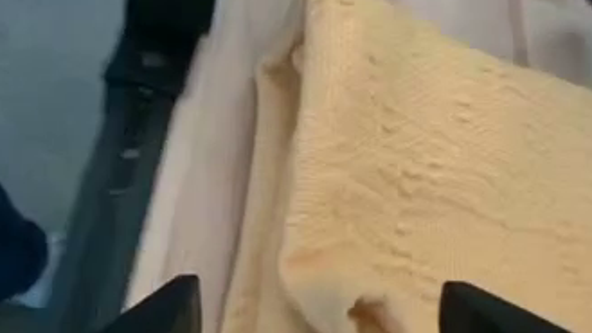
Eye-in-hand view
I need to know: is pixel column 456, row 152 nearer the camera than pixel column 589, row 24 is? True or false? -> true
depth of pixel column 270, row 117
Answer in inches. -> 7.8 inches
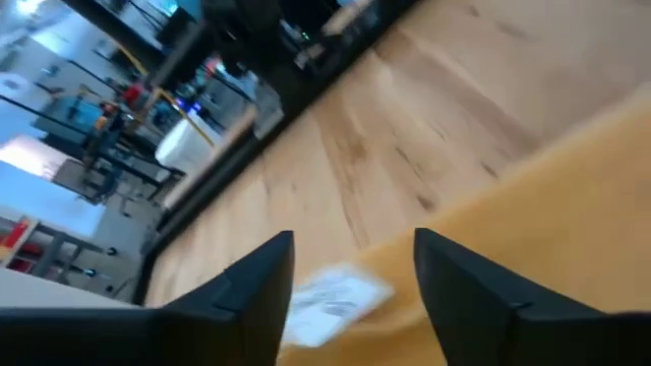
I need to know: is pixel column 350, row 161 nearer the camera than pixel column 538, row 55 is? True or false? -> false
depth of pixel column 56, row 34
Answer in inches. -> 142.9 inches
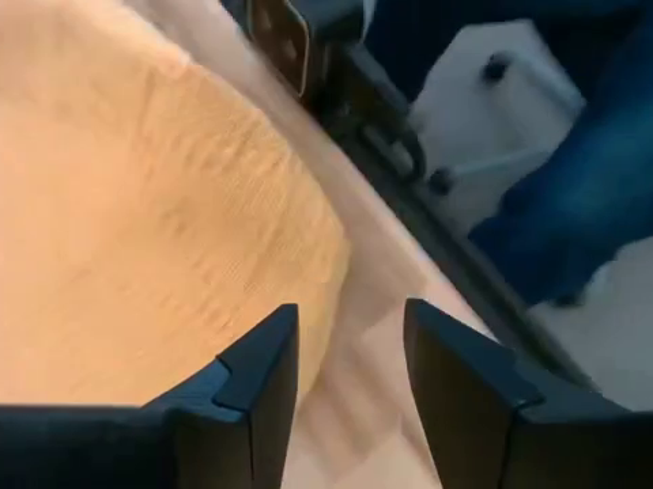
I need to know: is pixel column 476, row 200 nearer the camera than pixel column 299, row 64 is? True or false? -> false
depth of pixel column 470, row 97
Answer in inches. -> 46.3 inches
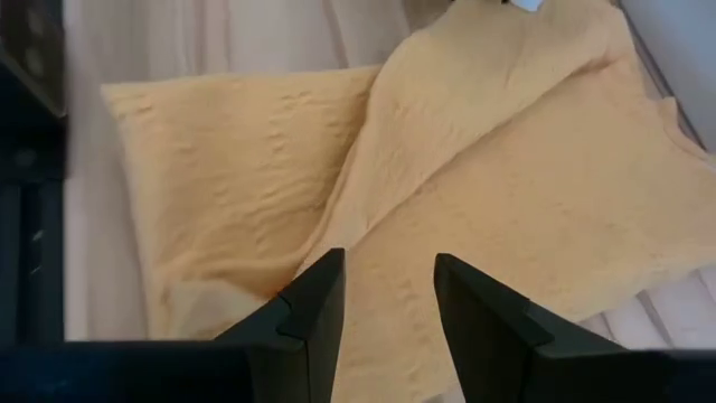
I need to know: is pixel column 497, row 193 nearer the camera than pixel column 46, row 277 is? True or false? -> false
depth of pixel column 472, row 337
Answer in inches. -> 3.1 inches
